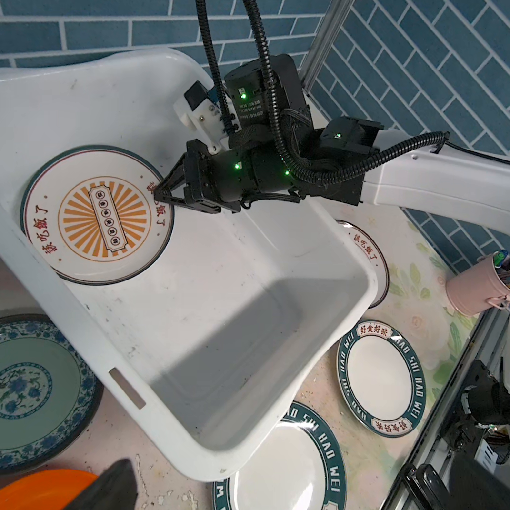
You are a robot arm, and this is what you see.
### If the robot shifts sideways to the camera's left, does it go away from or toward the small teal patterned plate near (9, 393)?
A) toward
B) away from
A)

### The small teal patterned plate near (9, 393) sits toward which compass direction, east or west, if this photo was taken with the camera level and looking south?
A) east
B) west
A)

